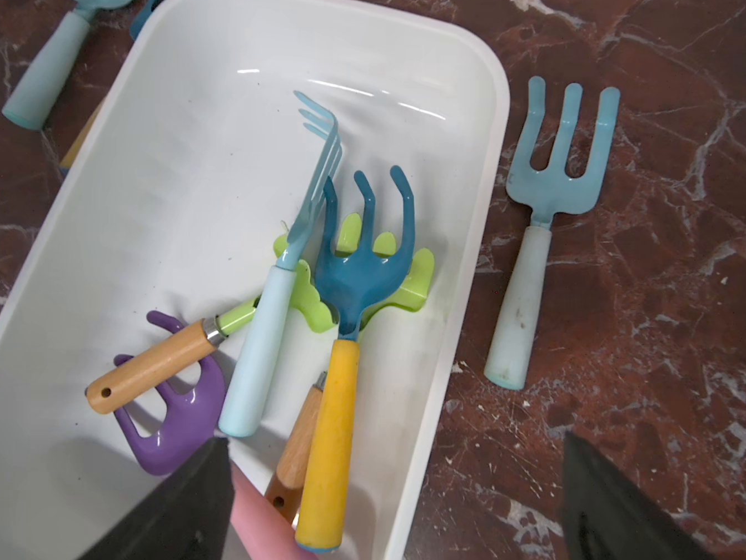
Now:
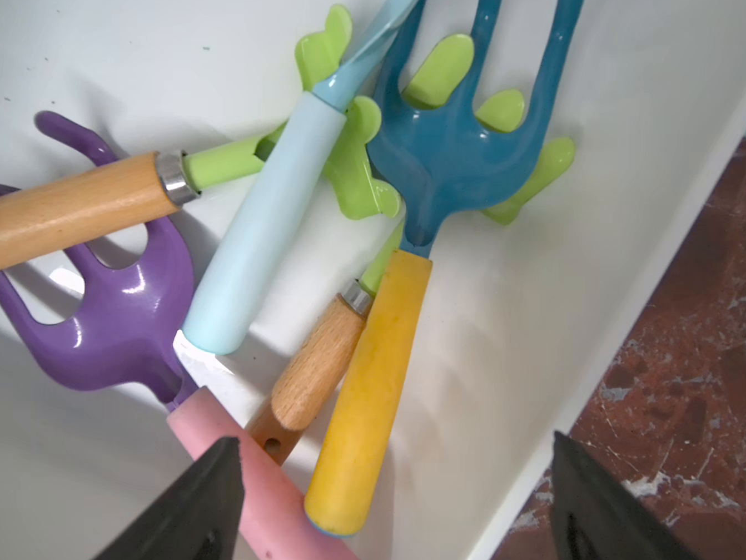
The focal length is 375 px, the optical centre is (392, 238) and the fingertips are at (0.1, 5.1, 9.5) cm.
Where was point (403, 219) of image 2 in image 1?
[339, 322]
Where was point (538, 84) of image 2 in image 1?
[404, 224]
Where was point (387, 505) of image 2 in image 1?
[368, 546]
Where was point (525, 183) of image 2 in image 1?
[404, 280]
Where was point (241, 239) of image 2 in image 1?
[247, 358]
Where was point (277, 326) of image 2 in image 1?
[281, 419]
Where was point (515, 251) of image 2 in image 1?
[430, 328]
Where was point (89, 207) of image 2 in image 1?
[170, 355]
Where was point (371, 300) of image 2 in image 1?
[325, 377]
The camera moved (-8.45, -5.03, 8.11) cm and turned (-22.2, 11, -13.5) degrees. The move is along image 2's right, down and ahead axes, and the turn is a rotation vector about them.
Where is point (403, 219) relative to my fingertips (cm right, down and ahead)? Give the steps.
Same point in image 1: (339, 322)
Lens distortion: small
With the camera's turn undone = (339, 322) rotated by (22.2, -11, 13.5) degrees = (261, 152)
Disparity in x = 261 − 403 = -142 px
Pixels from centre = 261 − 392 = -131 px
Depth = (focal length × move right − pixels from centre × move ahead) / disparity = (375 × (-8.45) − (-131) × 8.11) / (-142) = (-3168.75 − (-1062.41)) / (-142) = -2106.34 / (-142) = 14.8 cm
Right of the camera = (x − centre x) × depth / focal length = (403 − 392) × 14.8 / 375 = 0.4 cm
Down from the camera = (y − centre y) × depth / focal length = (219 − 238) × 14.8 / 375 = -0.7 cm
Offset = (right, down, depth) − fingertips = (0.4, -0.7, 14.8) − (0.1, 5.1, 9.5) = (0.3, -5.8, 5.3) cm
Between the fingers? no
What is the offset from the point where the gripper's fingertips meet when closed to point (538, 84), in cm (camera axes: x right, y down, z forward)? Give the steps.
Same point in image 1: (404, 224)
Lens distortion: small
With the camera's turn undone = (404, 224) rotated by (22.2, -11, 13.5) degrees = (351, 63)
Disparity in x = 351 − 538 = -187 px
Pixels from centre = 351 − 392 = -41 px
Depth = (focal length × move right − pixels from centre × move ahead) / disparity = (375 × (-8.45) − (-41) × 8.11) / (-187) = (-3168.75 − (-332.51)) / (-187) = -2836.24 / (-187) = 15.2 cm
Right of the camera ≈ 5.9 cm
Down from the camera ≈ -5.8 cm
Offset = (right, down, depth) − fingertips = (5.9, -5.8, 15.2) − (0.1, 5.1, 9.5) = (5.8, -10.9, 5.7) cm
Between the fingers? no
